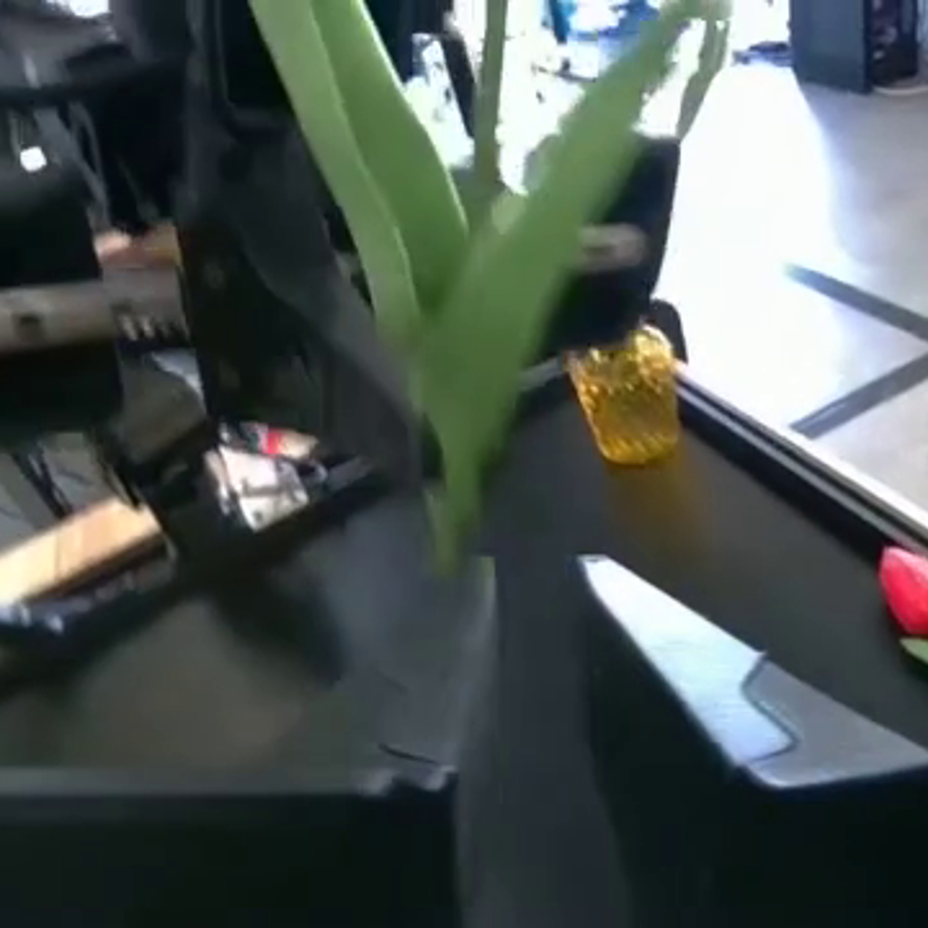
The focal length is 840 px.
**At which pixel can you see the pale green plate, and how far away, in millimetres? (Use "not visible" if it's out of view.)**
not visible

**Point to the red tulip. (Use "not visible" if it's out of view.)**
<918, 594>

